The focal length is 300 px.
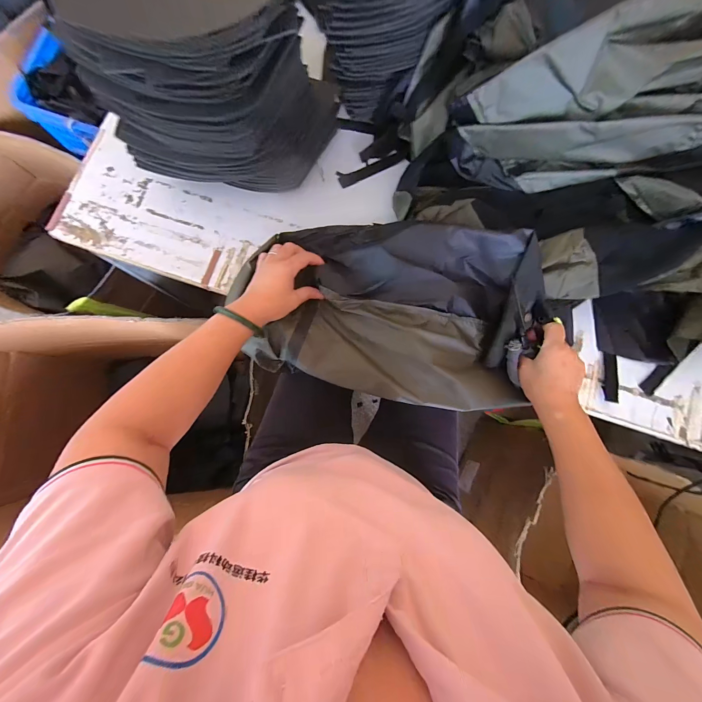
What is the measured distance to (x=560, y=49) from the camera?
0.313 metres

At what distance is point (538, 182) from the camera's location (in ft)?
1.392

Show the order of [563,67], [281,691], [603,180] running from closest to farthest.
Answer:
1. [281,691]
2. [563,67]
3. [603,180]

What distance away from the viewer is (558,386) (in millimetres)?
387

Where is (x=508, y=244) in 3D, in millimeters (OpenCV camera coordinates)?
(216, -146, 407)

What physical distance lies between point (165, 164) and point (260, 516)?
49.4 centimetres

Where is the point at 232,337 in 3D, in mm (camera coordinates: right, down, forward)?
(-154, -17, 386)

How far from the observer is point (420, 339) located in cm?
42.9

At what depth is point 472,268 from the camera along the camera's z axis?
1.403 ft

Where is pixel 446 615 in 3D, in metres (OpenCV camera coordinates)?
(0.063, 0.173, 0.194)

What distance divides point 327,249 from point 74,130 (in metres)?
0.683

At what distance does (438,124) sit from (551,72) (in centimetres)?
15.0

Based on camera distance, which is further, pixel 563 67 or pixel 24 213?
pixel 24 213

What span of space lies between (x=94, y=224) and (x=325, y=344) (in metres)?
0.422

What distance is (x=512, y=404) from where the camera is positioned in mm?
424

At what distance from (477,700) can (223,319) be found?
38.8cm

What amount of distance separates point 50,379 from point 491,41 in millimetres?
1196

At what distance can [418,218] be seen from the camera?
445 mm

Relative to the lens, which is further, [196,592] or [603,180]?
[603,180]

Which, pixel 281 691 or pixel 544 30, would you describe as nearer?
pixel 281 691

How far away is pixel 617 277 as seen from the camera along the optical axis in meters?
0.451

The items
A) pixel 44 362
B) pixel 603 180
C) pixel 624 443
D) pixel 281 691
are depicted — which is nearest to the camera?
pixel 281 691

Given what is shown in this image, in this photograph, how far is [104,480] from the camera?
0.226m
